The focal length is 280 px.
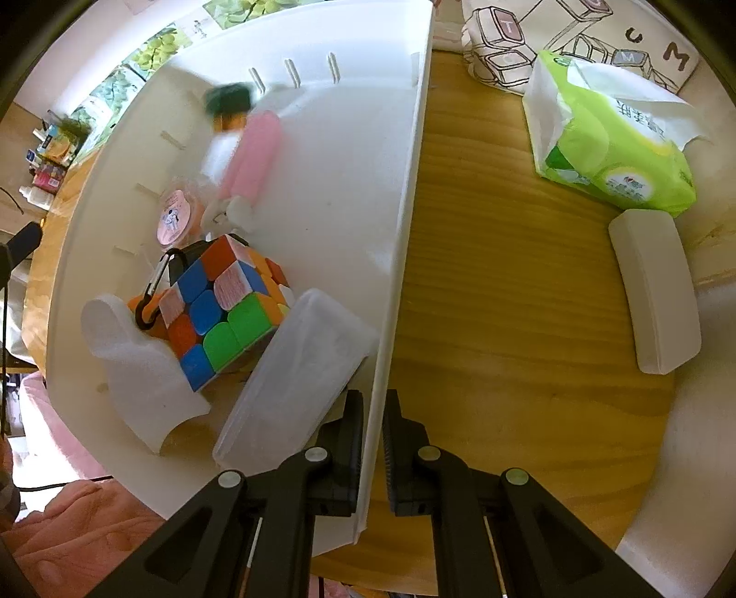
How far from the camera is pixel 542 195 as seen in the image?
0.537ft

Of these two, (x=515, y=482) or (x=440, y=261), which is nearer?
(x=515, y=482)

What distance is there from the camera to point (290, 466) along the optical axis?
0.228 ft

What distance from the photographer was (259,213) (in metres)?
0.159

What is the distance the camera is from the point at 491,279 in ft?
0.525

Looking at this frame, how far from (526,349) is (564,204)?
0.374 ft

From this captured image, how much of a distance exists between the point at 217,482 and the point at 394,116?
224 millimetres

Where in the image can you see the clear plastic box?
(295, 382)

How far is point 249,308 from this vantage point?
110 mm

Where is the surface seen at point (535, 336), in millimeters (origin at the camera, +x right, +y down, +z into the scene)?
(98, 8, 151)

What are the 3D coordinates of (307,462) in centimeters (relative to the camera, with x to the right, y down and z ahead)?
(-1.8, 3.8, 7.1)

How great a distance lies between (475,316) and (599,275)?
0.103m

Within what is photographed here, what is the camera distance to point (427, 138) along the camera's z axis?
0.596 feet

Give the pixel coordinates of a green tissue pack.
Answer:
[612,143]

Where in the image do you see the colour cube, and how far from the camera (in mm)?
(221, 304), 112 mm

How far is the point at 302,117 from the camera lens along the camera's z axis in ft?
0.553

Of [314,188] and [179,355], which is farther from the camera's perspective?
[314,188]

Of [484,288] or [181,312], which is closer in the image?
[181,312]

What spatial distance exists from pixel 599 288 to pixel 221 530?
0.228m

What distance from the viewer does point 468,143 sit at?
17.6cm
